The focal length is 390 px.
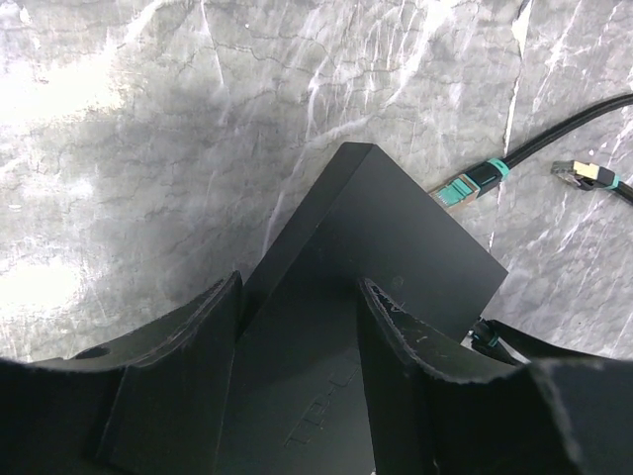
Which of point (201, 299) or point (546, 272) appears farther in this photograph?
point (546, 272)

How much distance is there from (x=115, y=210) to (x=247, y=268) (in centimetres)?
5.4

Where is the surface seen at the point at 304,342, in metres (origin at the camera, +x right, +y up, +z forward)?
(-0.004, -0.039, 0.148)

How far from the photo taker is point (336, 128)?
0.160 meters

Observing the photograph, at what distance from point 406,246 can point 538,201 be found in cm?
11.2

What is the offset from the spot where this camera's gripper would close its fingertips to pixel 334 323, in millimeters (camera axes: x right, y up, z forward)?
(14, -15, 2)

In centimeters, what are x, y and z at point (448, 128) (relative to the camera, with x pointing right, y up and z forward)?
(6.3, 5.2, 18.1)

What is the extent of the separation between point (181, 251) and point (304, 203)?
2.03 inches

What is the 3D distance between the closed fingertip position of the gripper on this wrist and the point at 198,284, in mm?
41

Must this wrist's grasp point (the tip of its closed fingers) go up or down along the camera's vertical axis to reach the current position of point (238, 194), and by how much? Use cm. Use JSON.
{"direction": "up", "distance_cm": 3.5}

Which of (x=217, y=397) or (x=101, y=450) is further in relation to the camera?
(x=217, y=397)

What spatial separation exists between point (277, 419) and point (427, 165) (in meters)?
0.129

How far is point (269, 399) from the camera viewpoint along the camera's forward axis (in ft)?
0.487

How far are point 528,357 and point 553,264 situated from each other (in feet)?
0.283

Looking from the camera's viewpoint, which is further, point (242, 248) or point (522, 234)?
point (522, 234)

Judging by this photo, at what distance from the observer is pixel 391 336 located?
0.088m

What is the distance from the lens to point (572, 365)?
0.033m

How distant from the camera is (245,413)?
14.6 centimetres

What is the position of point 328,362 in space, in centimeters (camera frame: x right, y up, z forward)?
(0.5, -4.9, 15.4)

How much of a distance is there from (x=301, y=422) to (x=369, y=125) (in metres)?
0.127

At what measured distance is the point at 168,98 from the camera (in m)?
0.133

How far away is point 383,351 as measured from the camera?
9.1cm

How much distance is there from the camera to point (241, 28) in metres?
0.137

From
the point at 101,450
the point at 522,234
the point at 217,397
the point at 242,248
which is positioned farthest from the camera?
the point at 522,234

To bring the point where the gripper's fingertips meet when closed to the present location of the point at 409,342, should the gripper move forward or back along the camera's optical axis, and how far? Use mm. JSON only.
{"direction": "back", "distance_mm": 64}

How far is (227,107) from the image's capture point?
141 millimetres

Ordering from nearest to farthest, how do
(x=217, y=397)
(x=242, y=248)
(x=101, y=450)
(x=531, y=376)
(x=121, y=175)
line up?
1. (x=531, y=376)
2. (x=101, y=450)
3. (x=217, y=397)
4. (x=121, y=175)
5. (x=242, y=248)
